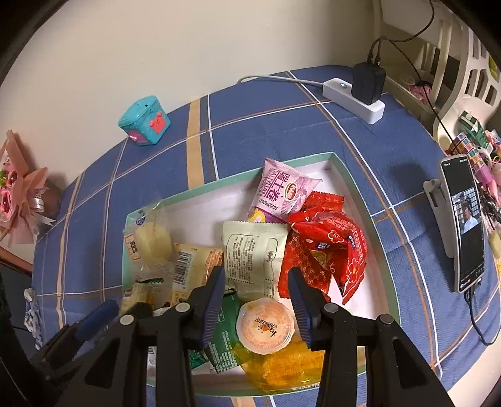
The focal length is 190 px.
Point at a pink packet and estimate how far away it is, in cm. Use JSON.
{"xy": [281, 191], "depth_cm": 17.9}
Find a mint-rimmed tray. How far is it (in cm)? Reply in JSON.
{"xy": [353, 185], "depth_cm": 18.2}
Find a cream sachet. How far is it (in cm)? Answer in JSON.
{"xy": [254, 250], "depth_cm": 16.2}
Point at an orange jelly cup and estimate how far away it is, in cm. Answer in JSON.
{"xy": [265, 326], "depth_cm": 13.9}
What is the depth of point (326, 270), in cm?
16.9
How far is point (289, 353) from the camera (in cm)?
12.6
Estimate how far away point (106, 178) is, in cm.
34.0
